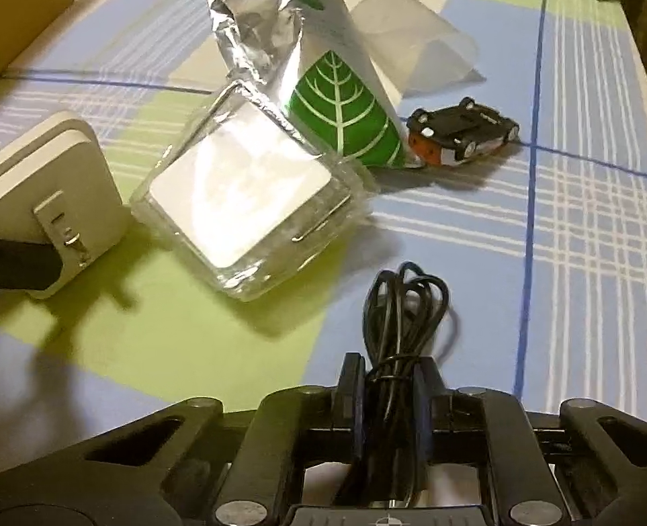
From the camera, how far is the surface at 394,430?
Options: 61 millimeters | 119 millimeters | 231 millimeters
119 millimeters
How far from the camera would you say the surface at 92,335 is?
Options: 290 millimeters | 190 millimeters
190 millimeters
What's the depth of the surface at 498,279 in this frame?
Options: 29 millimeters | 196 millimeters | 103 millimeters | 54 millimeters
196 millimeters
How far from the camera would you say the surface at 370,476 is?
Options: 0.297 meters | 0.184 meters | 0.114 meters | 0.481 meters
0.114 meters
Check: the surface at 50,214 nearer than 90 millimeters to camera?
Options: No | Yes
No
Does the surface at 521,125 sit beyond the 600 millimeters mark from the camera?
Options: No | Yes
No
